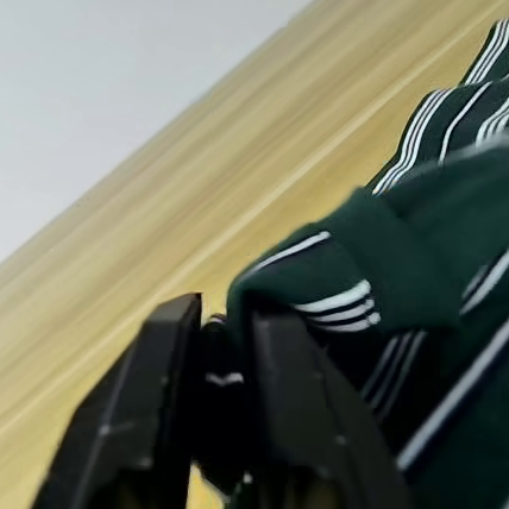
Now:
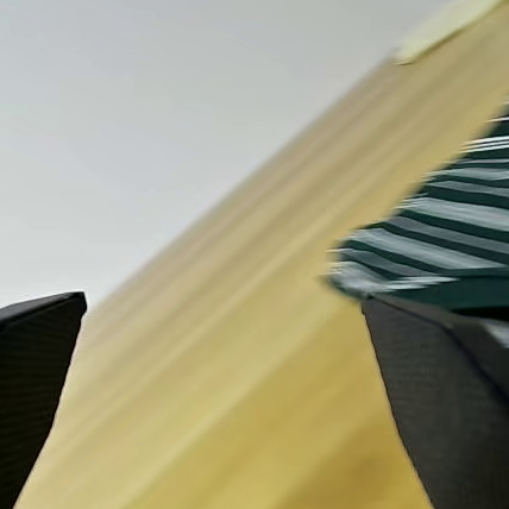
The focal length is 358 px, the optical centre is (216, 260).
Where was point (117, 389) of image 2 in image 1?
[36, 410]
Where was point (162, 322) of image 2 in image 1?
[99, 311]
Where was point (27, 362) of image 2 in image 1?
on the gripper
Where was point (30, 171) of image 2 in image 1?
out of view
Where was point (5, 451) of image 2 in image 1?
on the gripper
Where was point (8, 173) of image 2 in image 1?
out of view
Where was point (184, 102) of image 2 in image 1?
out of view
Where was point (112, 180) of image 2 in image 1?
[26, 101]
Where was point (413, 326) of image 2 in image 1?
on the gripper
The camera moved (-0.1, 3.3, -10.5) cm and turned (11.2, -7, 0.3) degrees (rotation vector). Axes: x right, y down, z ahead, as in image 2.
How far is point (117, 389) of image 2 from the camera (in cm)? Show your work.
Match in image 1: (36, 410)
Lens distortion: small
Corrected for the turn = (36, 410) rotated by (-11.2, 7, -0.3) degrees = (73, 490)
Shift in y = 490 - 389 = 101 px
Pixels from centre = 490 - 260 = 230 px
Depth = (focal length × move down - pixels from centre × move ahead) / shift = (358 × 3.3 - 230 × (-10.5)) / 101 = (1181.4 - (-2415)) / 101 = 3596.4 / 101 = 35.6 cm
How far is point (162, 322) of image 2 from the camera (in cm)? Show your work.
Match in image 1: (99, 311)
Lens distortion: small
Corrected for the turn = (99, 311) rotated by (-11.2, 7, -0.3) degrees = (142, 383)
Shift in y = 383 - 322 = 61 px
Pixels from centre = 383 - 260 = 123 px
Depth = (focal length × move down - pixels from centre × move ahead) / shift = (358 × 3.3 - 123 × (-10.5)) / 61 = (1181.4 - (-1291.5)) / 61 = 2472.9 / 61 = 40.5 cm
